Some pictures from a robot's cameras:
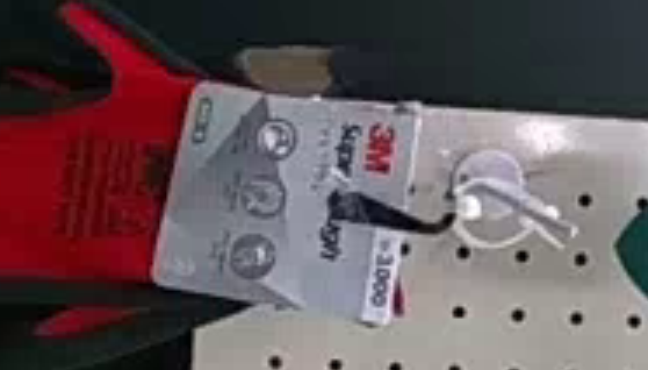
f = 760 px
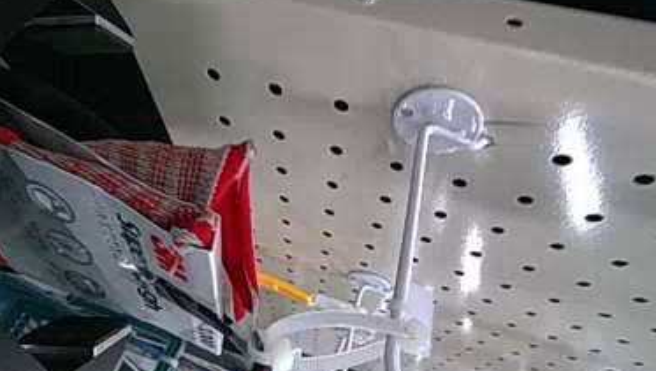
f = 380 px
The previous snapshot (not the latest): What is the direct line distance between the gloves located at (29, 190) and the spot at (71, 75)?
0.05 meters
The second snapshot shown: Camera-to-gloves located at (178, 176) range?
0.10 meters
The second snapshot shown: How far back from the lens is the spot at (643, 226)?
0.16 meters
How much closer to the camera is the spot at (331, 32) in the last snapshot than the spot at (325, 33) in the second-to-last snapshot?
0.28 meters
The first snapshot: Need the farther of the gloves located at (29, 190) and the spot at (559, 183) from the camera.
the spot at (559, 183)
